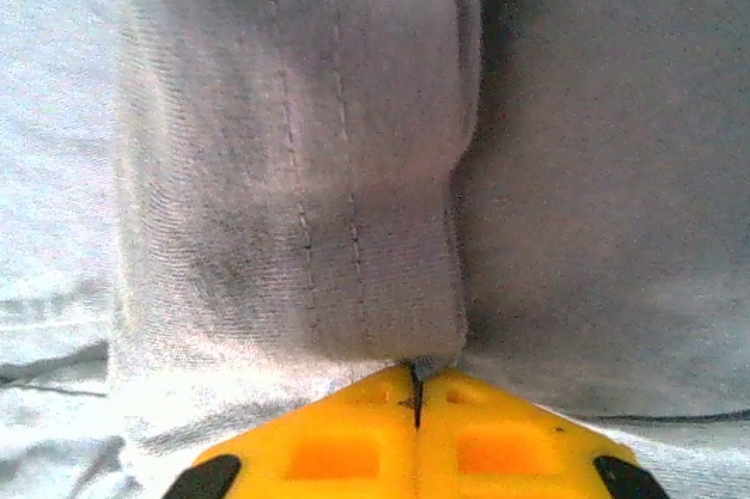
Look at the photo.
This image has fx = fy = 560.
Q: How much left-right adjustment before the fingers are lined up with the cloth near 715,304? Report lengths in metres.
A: 0.045 m right.
